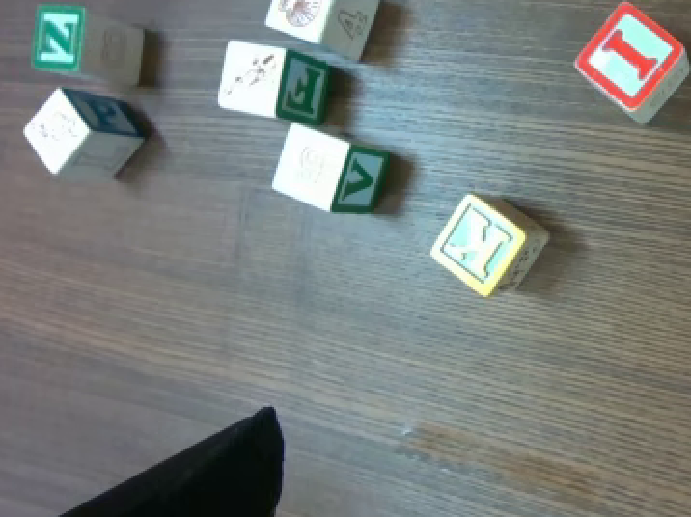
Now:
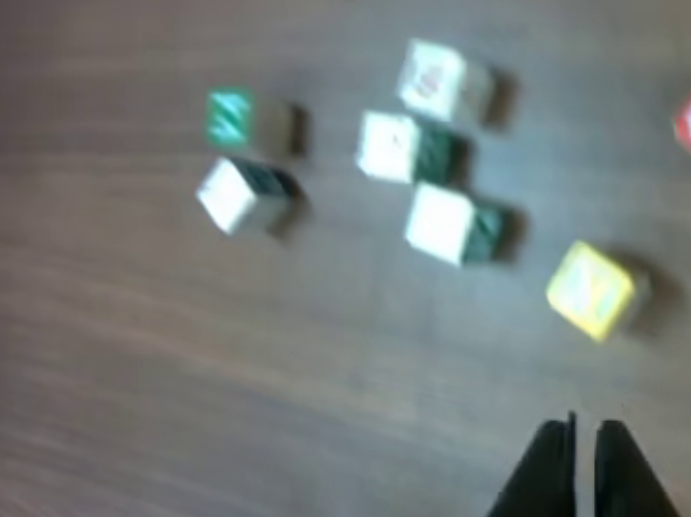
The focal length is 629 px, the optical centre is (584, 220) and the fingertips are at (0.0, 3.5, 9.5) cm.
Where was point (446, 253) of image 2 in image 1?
[320, 201]
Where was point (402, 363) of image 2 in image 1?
[272, 326]
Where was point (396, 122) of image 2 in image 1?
[265, 52]
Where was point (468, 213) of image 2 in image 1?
[345, 155]
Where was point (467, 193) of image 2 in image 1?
[346, 134]
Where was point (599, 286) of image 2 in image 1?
[489, 242]
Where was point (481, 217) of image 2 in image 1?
[361, 160]
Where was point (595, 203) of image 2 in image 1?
[490, 146]
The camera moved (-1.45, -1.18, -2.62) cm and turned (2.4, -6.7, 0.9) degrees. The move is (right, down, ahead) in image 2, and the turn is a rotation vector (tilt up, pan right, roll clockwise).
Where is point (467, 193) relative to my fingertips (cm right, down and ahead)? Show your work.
Match in image 1: (346, 134)
Lens distortion: small
Without the rotation = (346, 134) rotated by (-2.4, 6.7, -0.9) degrees = (427, 166)
Shift in x = 427 − 467 = -40 px
Pixels from centre = 427 − 584 = -157 px
Depth = (focal length × move right − pixels from centre × move ahead) ÷ shift = (629 × (-1.45) − (-157) × (-2.62)) ÷ (-40) = (-912.05 − 411.34) ÷ (-40) = -1323.39 ÷ (-40) = 33.1 cm
Right of the camera = (x − centre x) × depth ÷ focal length = (467 − 584) × 33.1 ÷ 629 = -6.2 cm
Down from the camera = (y − centre y) × depth ÷ focal length = (193 − 220) × 33.1 ÷ 629 = -1.4 cm
Offset = (right, down, depth) − fingertips = (-6.2, -1.4, 33.1) − (0.0, 3.5, 9.5) = (-6.2, -4.9, 23.6) cm
If I closed now, would that point be between the fingertips? no
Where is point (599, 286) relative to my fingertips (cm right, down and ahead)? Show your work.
Match in image 1: (489, 242)
Lens distortion: small
Without the rotation = (489, 242) rotated by (-2.4, 6.7, -0.9) degrees = (564, 269)
Shift in x = 564 − 599 = -35 px
Pixels from centre = 564 − 584 = -20 px
Depth = (focal length × move right − pixels from centre × move ahead) ÷ shift = (629 × (-1.45) − (-20) × (-2.62)) ÷ (-35) = (-912.05 − 52.4) ÷ (-35) = -964.45 ÷ (-35) = 27.6 cm
Right of the camera = (x − centre x) × depth ÷ focal length = (599 − 584) × 27.6 ÷ 629 = 0.7 cm
Down from the camera = (y − centre y) × depth ÷ focal length = (286 − 220) × 27.6 ÷ 629 = 2.9 cm
Offset = (right, down, depth) − fingertips = (0.7, 2.9, 27.6) − (0.0, 3.5, 9.5) = (0.7, -0.6, 18.1) cm
If I closed now, would that point be between the fingertips? no
